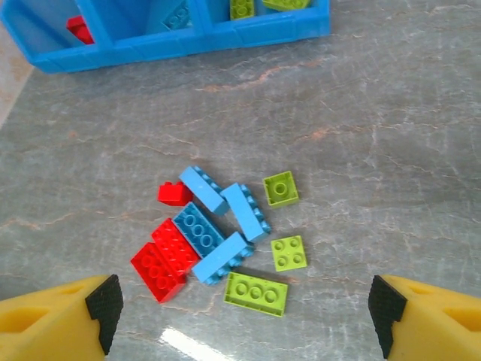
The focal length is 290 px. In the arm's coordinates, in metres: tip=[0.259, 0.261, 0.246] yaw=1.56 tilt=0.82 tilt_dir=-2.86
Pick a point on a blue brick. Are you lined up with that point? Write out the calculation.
Blue brick: pixel (244, 207)
Spot straight below the gripper: (312, 280)
Error right in the picture ≈ -0.062 m
Error up in the picture ≈ 0.074 m
Picture right, in the arm's axes = (cos(yaw), sin(yaw)) = (cos(1.56), sin(1.56)) = (0.011, 1.000)
Picture up, in the arm's axes = (-sin(yaw), cos(yaw)) = (-1.000, 0.011)
Move = error right · picture right + error up · picture up = -0.062 · (0.011, 1.000) + 0.074 · (-1.000, 0.011) = (-0.075, -0.061) m
Goal = tip + move = (0.259, 0.261) + (-0.075, -0.061) = (0.184, 0.200) m
Length of the move = √((-0.075)² + (-0.061)²) = 0.097 m
Lined up (within 0.02 m)? 0.097 ≥ 0.02, so no
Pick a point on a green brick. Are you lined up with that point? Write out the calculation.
Green brick: pixel (256, 293)
Spot straight below the gripper: (312, 280)
Error right in the picture ≈ -0.057 m
Error up in the picture ≈ -0.013 m
Picture right, in the arm's axes = (cos(yaw), sin(yaw)) = (cos(1.56), sin(1.56)) = (0.011, 1.000)
Picture up, in the arm's axes = (-sin(yaw), cos(yaw)) = (-1.000, 0.011)
Move = error right · picture right + error up · picture up = -0.057 · (0.011, 1.000) + (-0.013) · (-1.000, 0.011) = (0.012, -0.057) m
Goal = tip + move = (0.259, 0.261) + (0.012, -0.057) = (0.271, 0.204) m
Length of the move = √(0.012² + (-0.057)²) = 0.058 m
Lined up (within 0.02 m)? 0.058 ≥ 0.02, so no
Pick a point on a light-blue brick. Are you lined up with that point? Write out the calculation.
Light-blue brick: pixel (194, 177)
Spot straight below the gripper: (312, 280)
Error right in the picture ≈ -0.122 m
Error up in the picture ≈ 0.115 m
Picture right, in the arm's axes = (cos(yaw), sin(yaw)) = (cos(1.56), sin(1.56)) = (0.011, 1.000)
Picture up, in the arm's axes = (-sin(yaw), cos(yaw)) = (-1.000, 0.011)
Move = error right · picture right + error up · picture up = -0.122 · (0.011, 1.000) + 0.115 · (-1.000, 0.011) = (-0.116, -0.121) m
Goal = tip + move = (0.259, 0.261) + (-0.116, -0.121) = (0.143, 0.140) m
Length of the move = √((-0.116)² + (-0.121)²) = 0.168 m
Lined up (within 0.02 m)? 0.168 ≥ 0.02, so no
